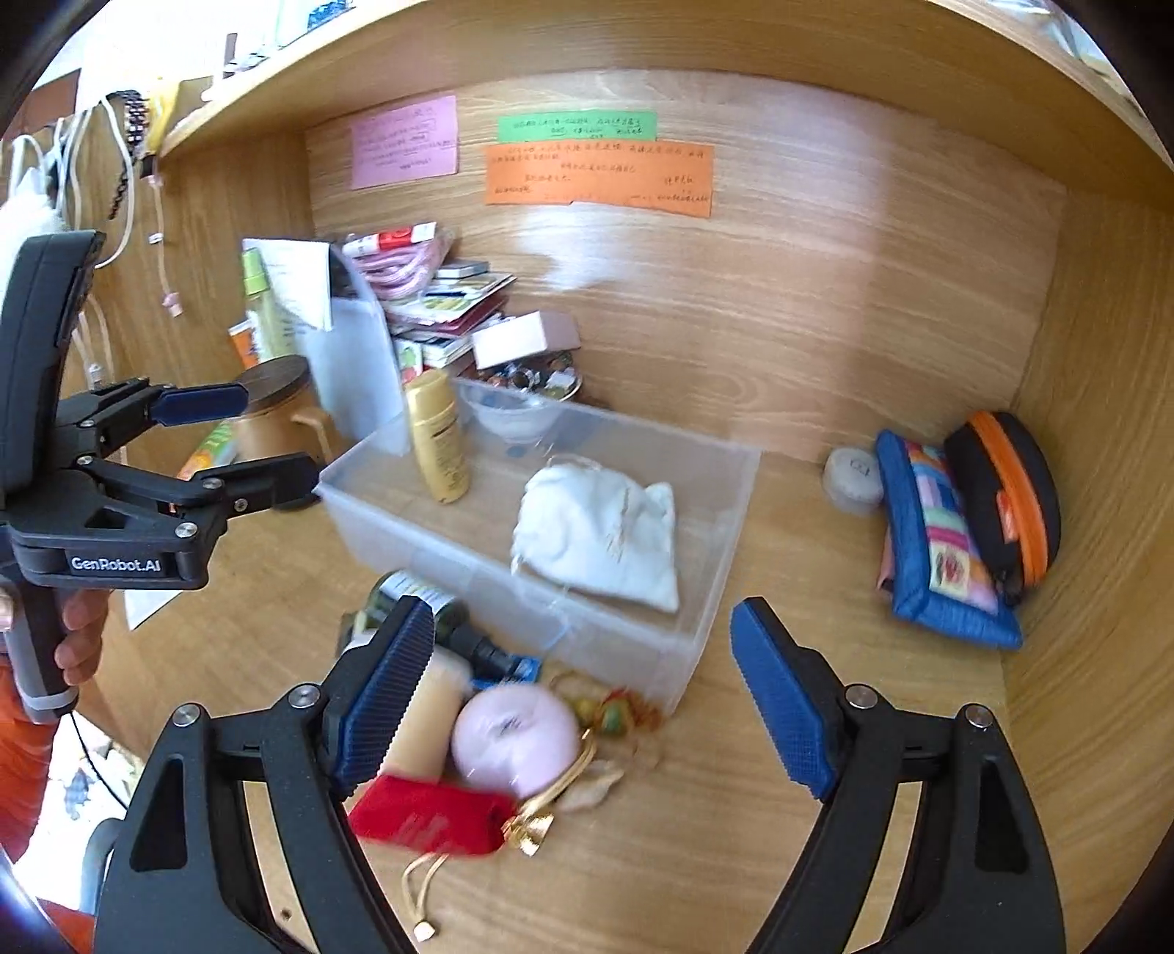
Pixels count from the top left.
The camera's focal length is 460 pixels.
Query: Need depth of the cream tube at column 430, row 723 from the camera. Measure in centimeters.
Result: 18 cm
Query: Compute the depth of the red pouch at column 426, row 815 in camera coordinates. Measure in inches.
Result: 6 in
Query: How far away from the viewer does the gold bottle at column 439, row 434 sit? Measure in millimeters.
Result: 321 mm
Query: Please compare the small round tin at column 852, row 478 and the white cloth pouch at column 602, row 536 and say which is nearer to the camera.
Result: The white cloth pouch
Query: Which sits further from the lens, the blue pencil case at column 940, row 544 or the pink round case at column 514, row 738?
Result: The blue pencil case
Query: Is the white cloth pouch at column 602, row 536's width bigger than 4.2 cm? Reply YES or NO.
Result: YES
